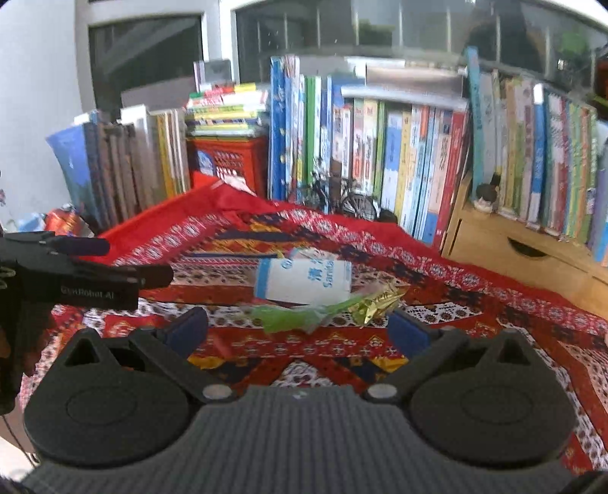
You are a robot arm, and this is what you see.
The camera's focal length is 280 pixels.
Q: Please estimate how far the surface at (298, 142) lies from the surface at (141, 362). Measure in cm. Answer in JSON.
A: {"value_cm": 47.8}
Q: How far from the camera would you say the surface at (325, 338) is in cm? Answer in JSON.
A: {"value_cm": 29.8}
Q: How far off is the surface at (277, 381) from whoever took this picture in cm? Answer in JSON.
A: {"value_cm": 25.4}
